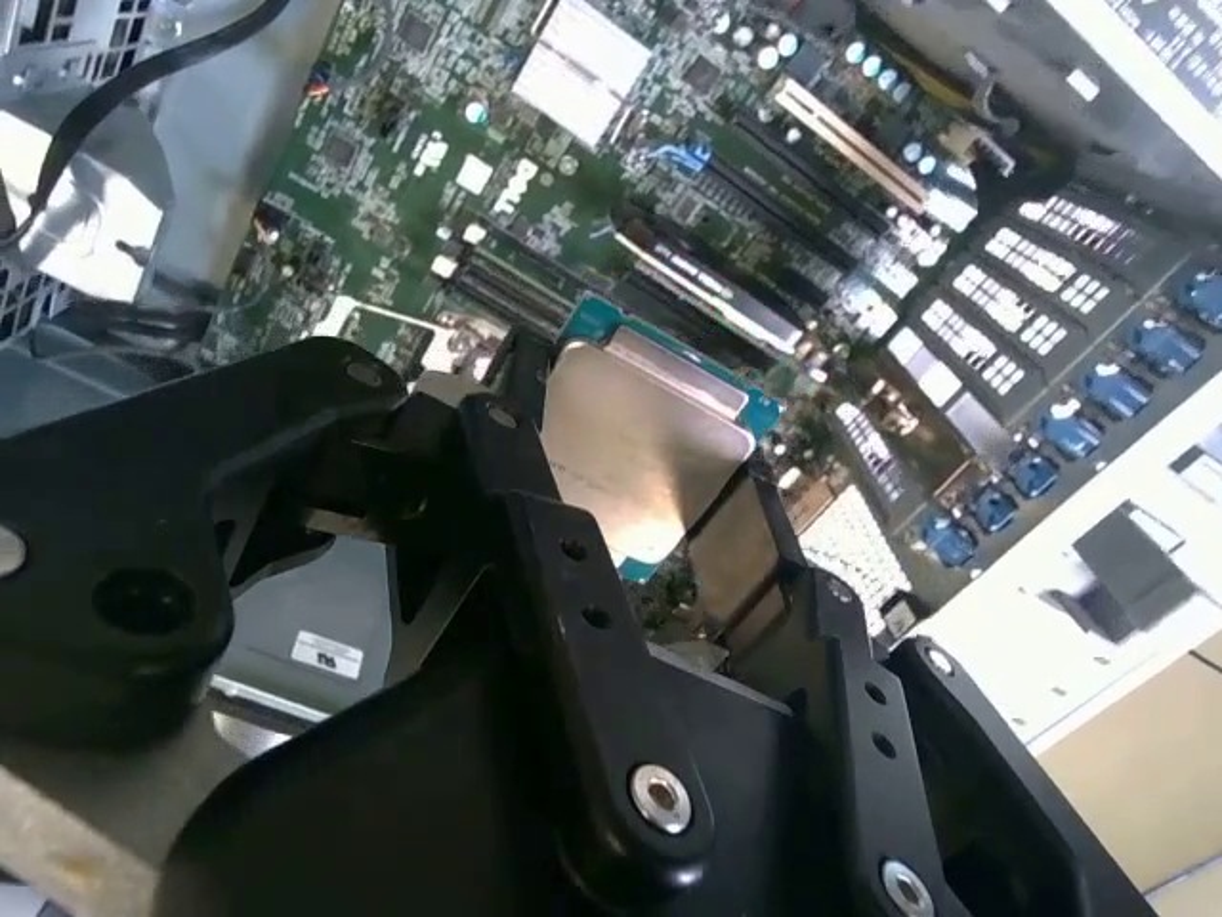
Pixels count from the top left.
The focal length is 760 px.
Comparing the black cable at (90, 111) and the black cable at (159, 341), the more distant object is the black cable at (159, 341).
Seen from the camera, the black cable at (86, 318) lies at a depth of 37.7 centimetres.
